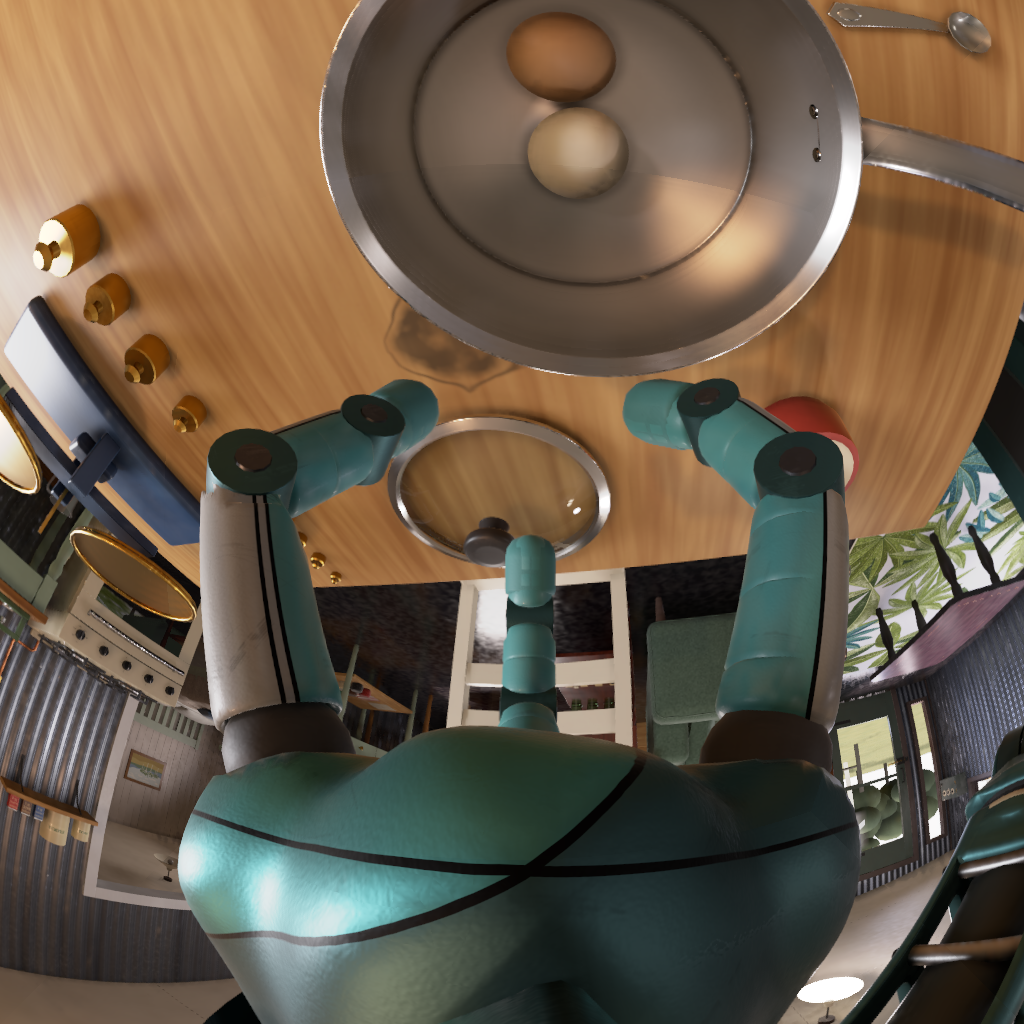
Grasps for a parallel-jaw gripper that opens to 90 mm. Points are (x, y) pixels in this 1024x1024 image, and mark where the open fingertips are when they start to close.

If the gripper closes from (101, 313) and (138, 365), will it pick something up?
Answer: No

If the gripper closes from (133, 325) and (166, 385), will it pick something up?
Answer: Yes

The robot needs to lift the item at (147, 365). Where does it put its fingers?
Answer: [[130, 329], [171, 382]]

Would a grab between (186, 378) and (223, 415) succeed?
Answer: No

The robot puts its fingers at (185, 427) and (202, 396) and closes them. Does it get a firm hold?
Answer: Yes

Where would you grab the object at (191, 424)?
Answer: [[174, 391], [204, 432]]

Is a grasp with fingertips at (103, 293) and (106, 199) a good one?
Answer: No

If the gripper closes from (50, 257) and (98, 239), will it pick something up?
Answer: Yes

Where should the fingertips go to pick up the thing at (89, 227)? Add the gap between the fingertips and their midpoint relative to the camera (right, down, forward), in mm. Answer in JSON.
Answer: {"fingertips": [[57, 200], [83, 280]], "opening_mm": 70, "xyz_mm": [-315, -194, 156]}

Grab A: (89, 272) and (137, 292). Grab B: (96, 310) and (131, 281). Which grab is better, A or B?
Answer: B

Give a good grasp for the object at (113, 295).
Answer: [[97, 266], [127, 325]]

